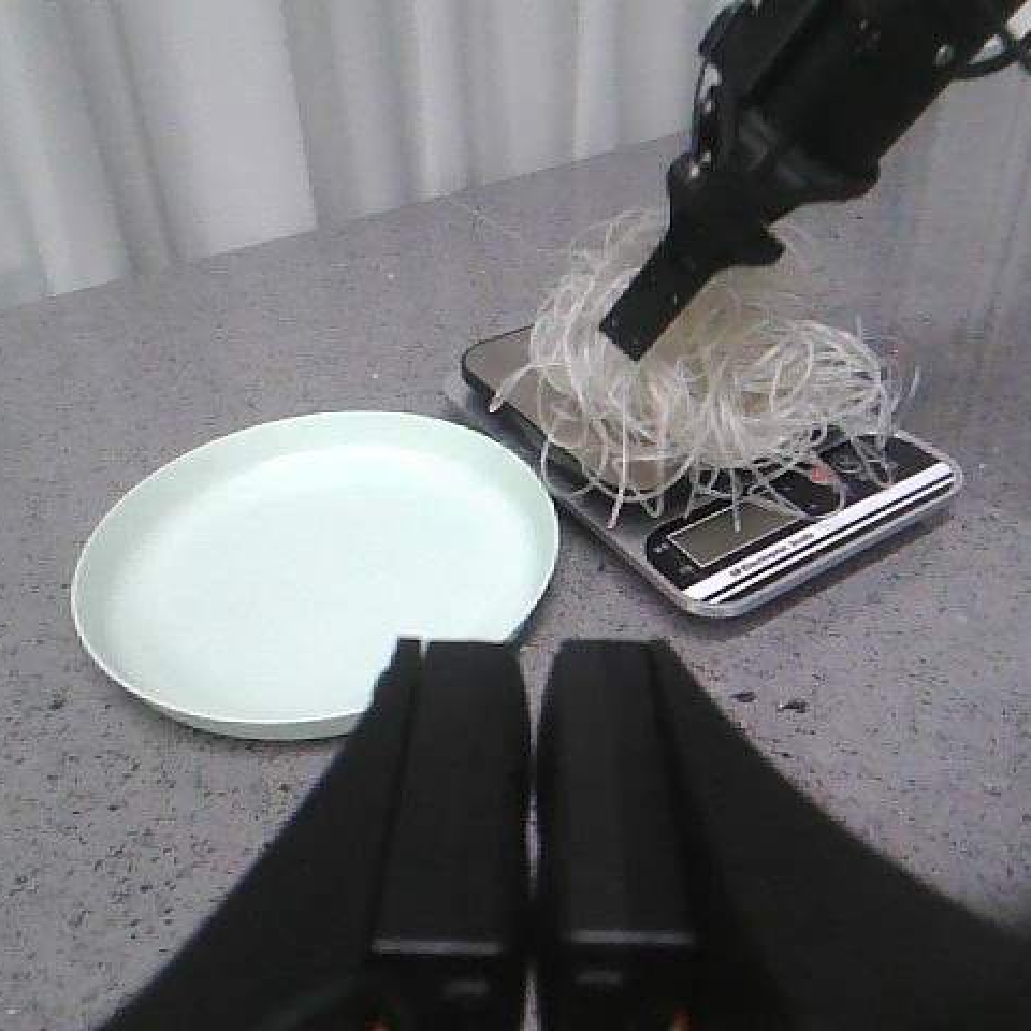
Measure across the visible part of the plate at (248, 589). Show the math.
Actual span: about 17.9 cm
Edge pixels: (114, 680), (508, 452)
Apparent span = sqrt((508 - 114)^2 + (680 - 452)^2) = 455 px
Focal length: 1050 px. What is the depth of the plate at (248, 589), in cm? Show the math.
Depth = focal length * actual span / apparent span = 1050 * 17.9 / 455 = 41.3 cm
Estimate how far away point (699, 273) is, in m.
0.357
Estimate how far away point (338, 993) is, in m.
0.065
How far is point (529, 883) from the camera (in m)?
0.081
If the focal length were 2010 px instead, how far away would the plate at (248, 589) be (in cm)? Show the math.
Depth = focal length * actual span / apparent span = 2010 * 17.9 / 455 = 79.1 cm
